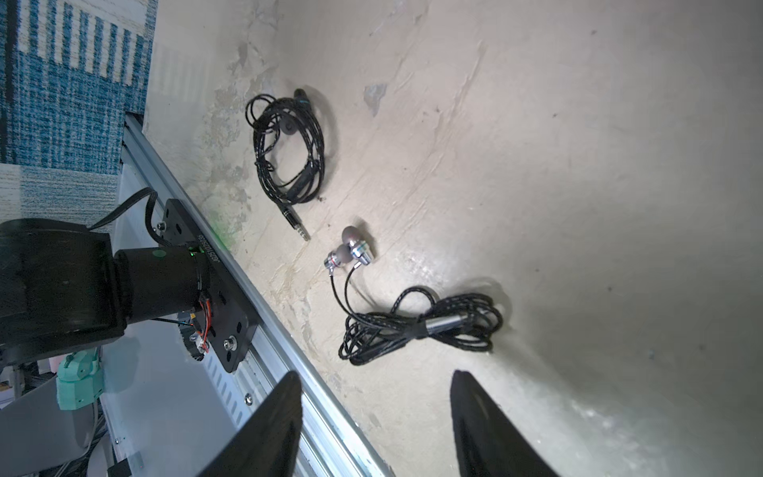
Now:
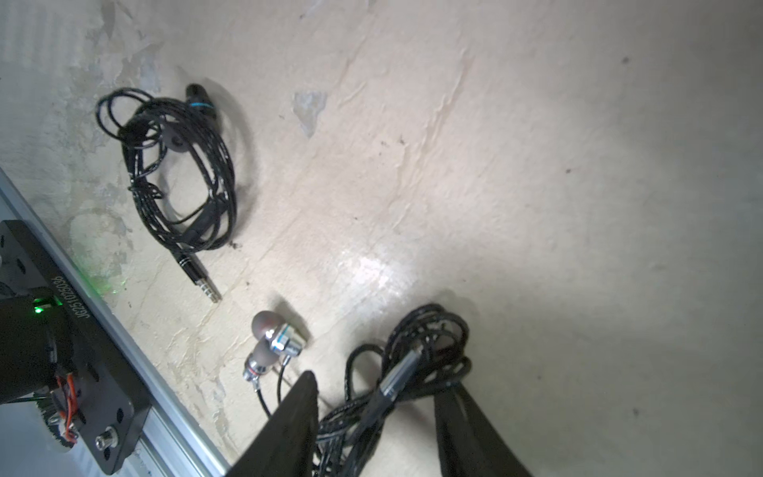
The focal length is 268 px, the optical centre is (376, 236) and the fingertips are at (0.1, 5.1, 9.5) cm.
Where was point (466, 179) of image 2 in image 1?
[482, 131]
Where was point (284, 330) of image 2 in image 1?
[362, 245]
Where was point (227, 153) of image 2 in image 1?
[320, 131]
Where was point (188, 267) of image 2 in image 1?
[289, 217]
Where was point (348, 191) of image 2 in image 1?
[400, 150]
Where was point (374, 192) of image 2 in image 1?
[418, 148]
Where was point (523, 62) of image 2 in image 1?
[521, 44]
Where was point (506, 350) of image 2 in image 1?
[513, 252]
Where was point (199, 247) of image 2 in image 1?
[297, 202]
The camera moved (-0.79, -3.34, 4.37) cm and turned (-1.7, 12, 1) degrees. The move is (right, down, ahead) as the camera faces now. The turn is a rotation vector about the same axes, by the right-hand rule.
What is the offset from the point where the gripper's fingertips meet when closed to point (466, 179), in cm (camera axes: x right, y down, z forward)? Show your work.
Same point in image 1: (482, 131)
Lens distortion: small, but non-square pixels can throw off triangulation
Depth by eye ≈ 9.0 cm
Right of the camera = (x - centre x) * depth / focal length = (466 - 376) * 9.0 / 268 = 3.0 cm
Down from the camera = (y - centre y) * depth / focal length = (179 - 236) * 9.0 / 268 = -1.9 cm
Offset = (right, down, depth) - fingertips = (3.0, -1.9, 9.0) - (0.1, 5.1, 9.5) = (2.9, -7.0, -0.5) cm
Between the fingers? no
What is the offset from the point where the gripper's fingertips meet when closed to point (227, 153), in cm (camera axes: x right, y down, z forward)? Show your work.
Same point in image 1: (320, 131)
Lens distortion: small, but non-square pixels can throw off triangulation
Depth by eye ≈ 11.2 cm
Right of the camera ≈ -6.3 cm
Down from the camera ≈ -3.2 cm
Offset = (right, down, depth) - fingertips = (-6.3, -3.2, 11.2) - (0.1, 5.1, 9.5) = (-6.4, -8.3, 1.7) cm
Between the fingers? no
